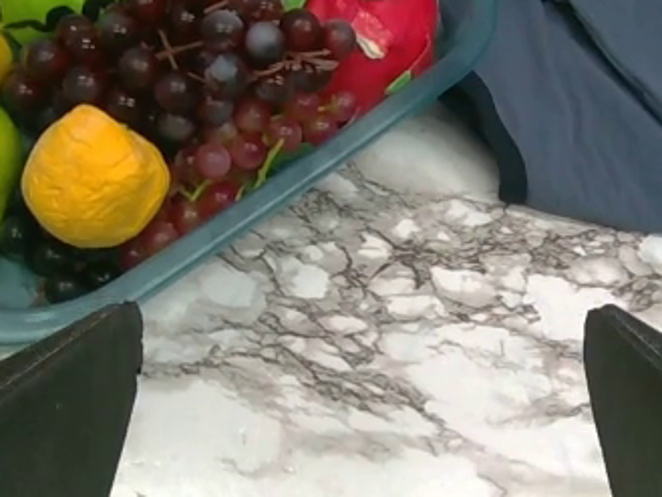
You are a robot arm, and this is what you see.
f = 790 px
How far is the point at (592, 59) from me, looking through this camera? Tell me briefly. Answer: The camera depth at the point at (592, 59) is 53.7 centimetres.
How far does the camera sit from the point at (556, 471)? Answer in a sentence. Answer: The distance from the camera to the point at (556, 471) comes out to 42.0 centimetres.
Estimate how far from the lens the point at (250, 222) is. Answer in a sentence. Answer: The estimated depth of the point at (250, 222) from the camera is 36.9 centimetres.
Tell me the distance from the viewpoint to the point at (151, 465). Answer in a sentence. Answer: In camera coordinates, the point at (151, 465) has a depth of 39.3 centimetres.
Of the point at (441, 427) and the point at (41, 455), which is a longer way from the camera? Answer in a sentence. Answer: When the point at (441, 427) and the point at (41, 455) are compared by camera distance, the farther is the point at (441, 427).
